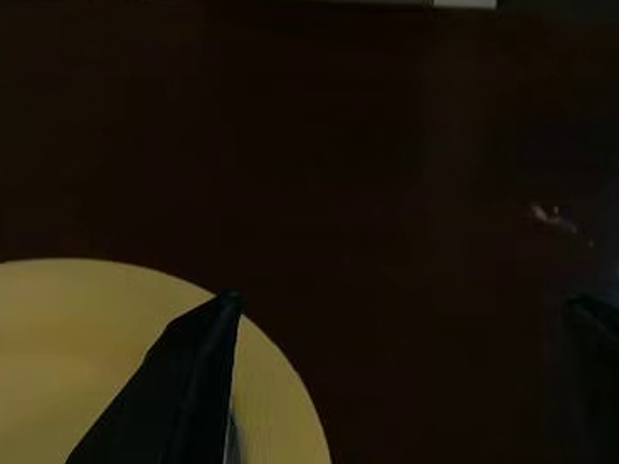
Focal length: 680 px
Which is the more faraway one, point [189, 190] or point [184, 365]?
Options: point [184, 365] | point [189, 190]
point [189, 190]
Find the depth of point [259, 216].
Options: 3 in | 7 in | 4 in | 12 in
12 in
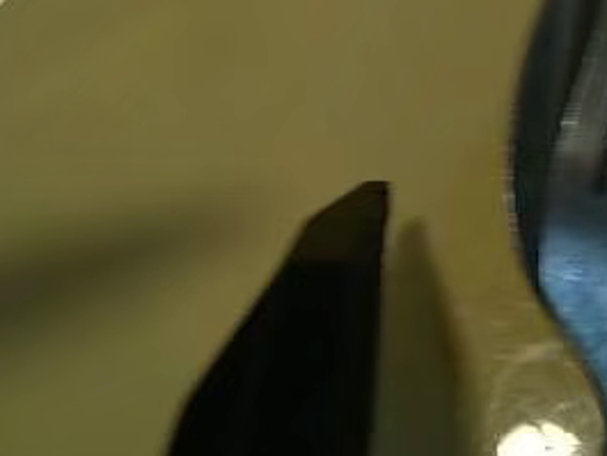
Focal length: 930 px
Which is the more faraway one, point [541, 136] or point [310, 42]?
Options: point [310, 42] | point [541, 136]
point [310, 42]
Find the depth of point [40, 218].
Options: 17 in | 5 in | 10 in | 3 in
5 in
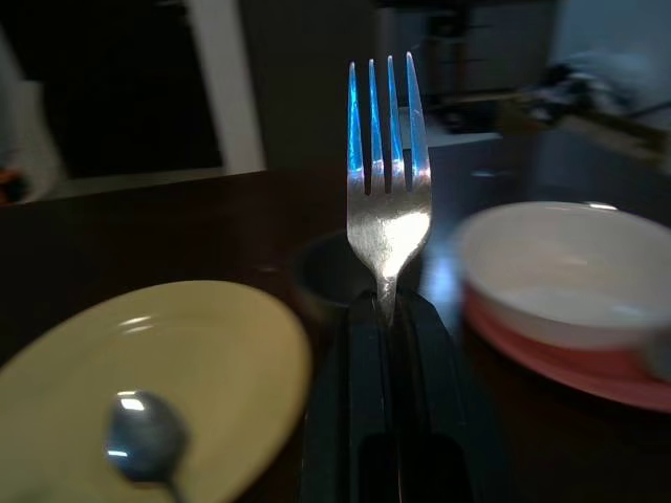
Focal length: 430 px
Which is the more faraway one, point [594, 307] or the silver fork at [389, 218]?
Options: point [594, 307] | the silver fork at [389, 218]
point [594, 307]
Find the depth of point [282, 459].
Options: 9 in | 6 in
9 in
